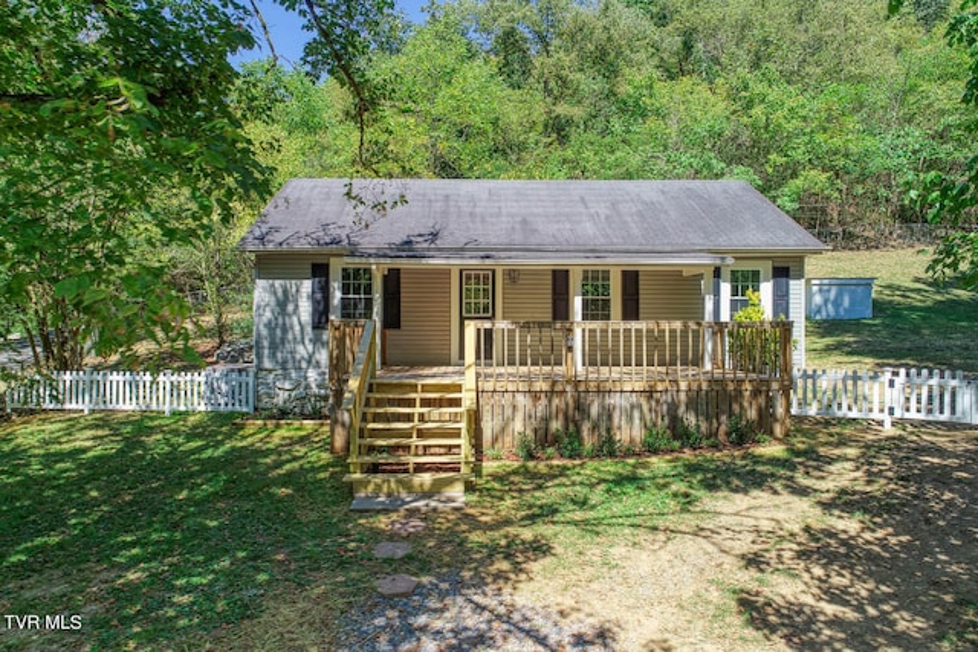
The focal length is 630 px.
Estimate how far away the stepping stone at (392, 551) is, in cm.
623.4
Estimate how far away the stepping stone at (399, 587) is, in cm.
544.1
